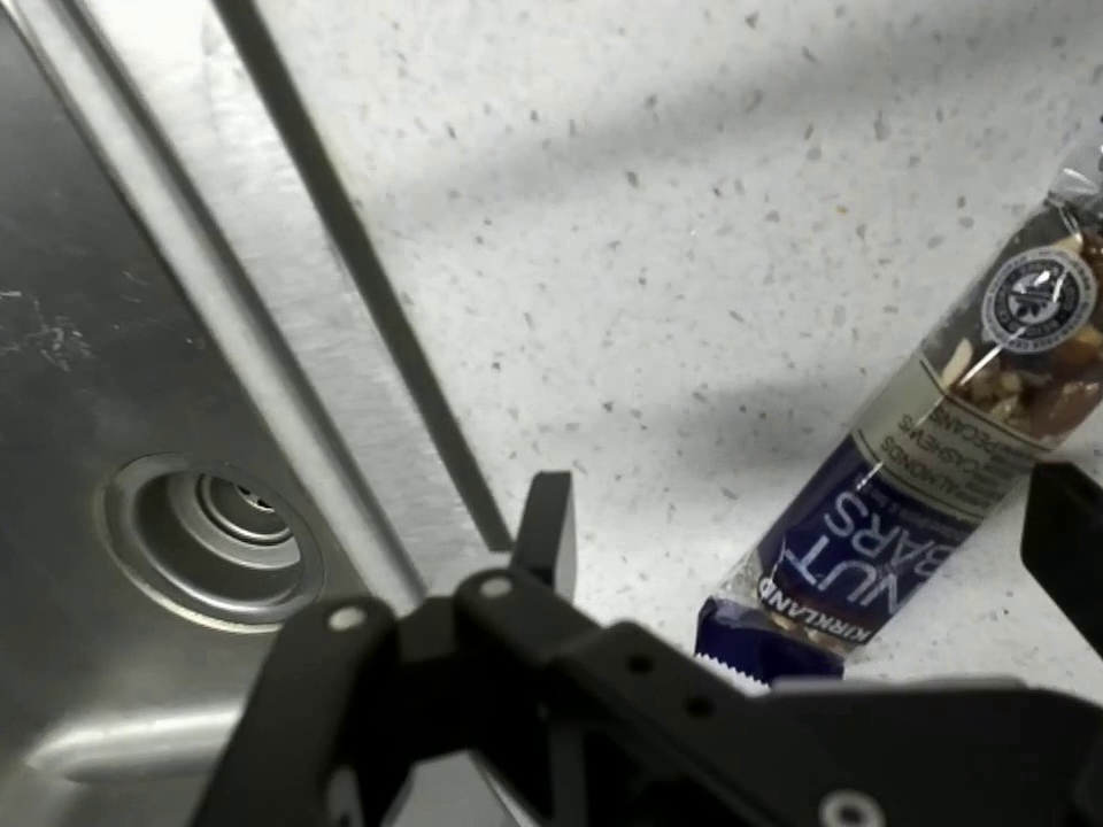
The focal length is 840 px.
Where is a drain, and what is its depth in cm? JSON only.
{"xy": [213, 547], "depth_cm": 44.7}
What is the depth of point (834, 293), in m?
0.174
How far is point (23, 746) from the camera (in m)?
0.471
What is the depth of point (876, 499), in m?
0.177
